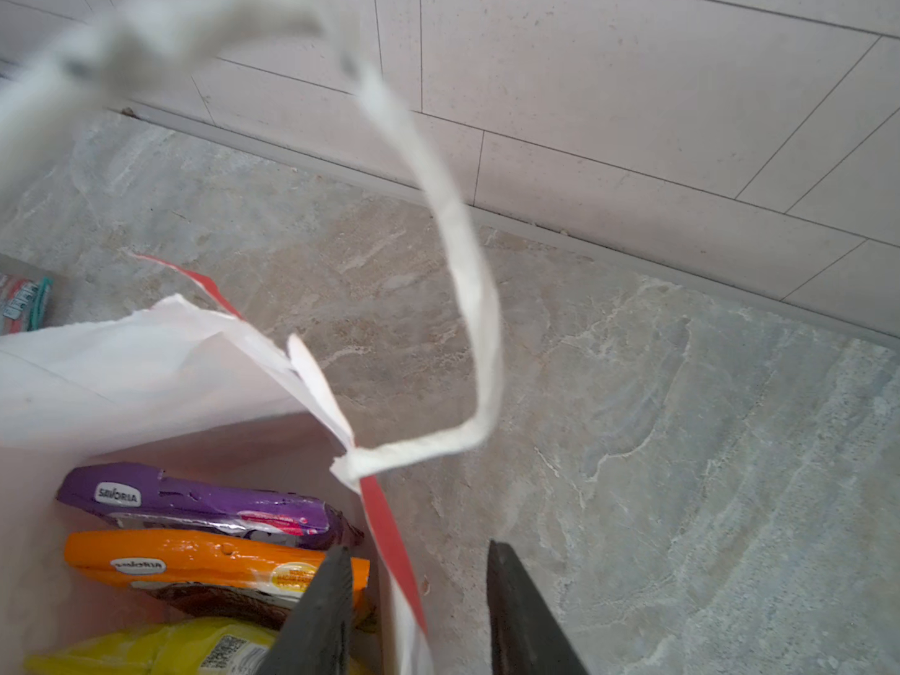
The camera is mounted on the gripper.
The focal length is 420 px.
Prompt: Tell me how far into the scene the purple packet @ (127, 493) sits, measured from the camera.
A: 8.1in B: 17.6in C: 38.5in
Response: A

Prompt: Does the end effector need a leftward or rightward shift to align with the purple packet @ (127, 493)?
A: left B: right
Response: A

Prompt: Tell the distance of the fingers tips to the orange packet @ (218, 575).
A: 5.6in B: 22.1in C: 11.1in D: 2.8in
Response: A

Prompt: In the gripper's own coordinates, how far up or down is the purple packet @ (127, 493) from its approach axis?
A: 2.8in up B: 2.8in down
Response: B

